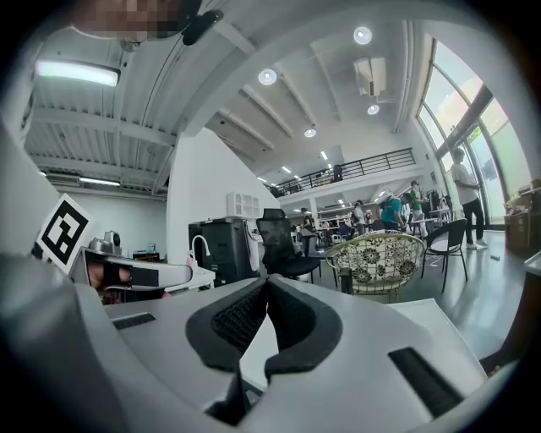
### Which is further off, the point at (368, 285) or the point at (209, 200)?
I think the point at (209, 200).

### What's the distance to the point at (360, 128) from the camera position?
4.24 m or so.

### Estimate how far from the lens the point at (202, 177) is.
The depth is 2.59 m.

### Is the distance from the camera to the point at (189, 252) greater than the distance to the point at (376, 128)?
no

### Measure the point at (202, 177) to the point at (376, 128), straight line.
Somewhere around 6.81 m.

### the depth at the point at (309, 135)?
Depth: 4.82 m.

